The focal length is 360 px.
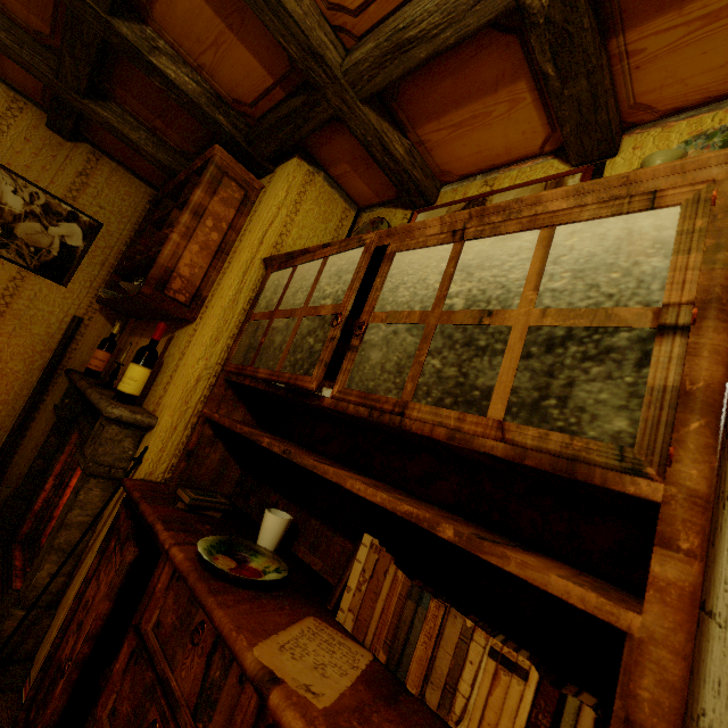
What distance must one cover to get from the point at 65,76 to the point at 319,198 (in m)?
1.59

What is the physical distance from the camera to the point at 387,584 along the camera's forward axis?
3.30 ft

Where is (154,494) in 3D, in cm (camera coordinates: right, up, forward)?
(-90, -56, 156)

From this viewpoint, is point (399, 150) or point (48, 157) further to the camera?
point (48, 157)

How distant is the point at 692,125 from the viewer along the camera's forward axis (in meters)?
1.26

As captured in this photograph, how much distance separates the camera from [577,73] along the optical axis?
1.19 m

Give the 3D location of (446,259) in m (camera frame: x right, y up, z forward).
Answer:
(0.25, 0.32, 1.11)

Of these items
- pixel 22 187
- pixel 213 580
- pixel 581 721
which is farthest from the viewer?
pixel 22 187

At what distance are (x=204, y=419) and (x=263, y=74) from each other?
1.69 metres

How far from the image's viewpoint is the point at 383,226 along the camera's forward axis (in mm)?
2174

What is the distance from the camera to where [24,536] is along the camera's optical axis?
2443 millimetres

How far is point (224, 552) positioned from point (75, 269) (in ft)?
9.22

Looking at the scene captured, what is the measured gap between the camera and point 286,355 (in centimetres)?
140

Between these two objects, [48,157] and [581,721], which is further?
[48,157]

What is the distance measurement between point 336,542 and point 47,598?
55.3 inches

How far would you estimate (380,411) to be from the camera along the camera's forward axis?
103 centimetres

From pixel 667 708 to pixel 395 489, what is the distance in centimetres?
77

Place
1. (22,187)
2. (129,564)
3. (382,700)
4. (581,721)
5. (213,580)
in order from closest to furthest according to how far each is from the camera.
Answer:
(581,721) → (382,700) → (213,580) → (129,564) → (22,187)

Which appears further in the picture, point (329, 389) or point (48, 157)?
point (48, 157)

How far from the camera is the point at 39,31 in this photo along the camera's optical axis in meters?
2.00

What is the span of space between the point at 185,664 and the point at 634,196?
1.57 m

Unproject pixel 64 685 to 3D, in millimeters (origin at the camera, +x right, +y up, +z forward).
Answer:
(-888, -952, 1078)

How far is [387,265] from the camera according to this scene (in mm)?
1278
